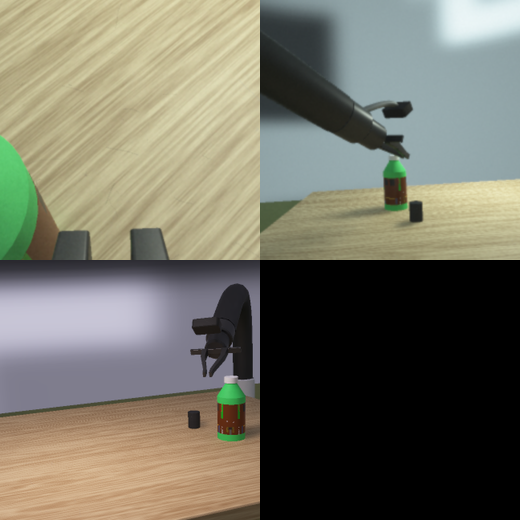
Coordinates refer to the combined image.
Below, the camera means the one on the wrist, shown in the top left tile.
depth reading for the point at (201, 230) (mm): 246
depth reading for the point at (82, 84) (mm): 297
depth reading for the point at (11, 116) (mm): 287
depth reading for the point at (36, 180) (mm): 264
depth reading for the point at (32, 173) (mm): 267
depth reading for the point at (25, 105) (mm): 291
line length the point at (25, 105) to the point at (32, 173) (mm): 49
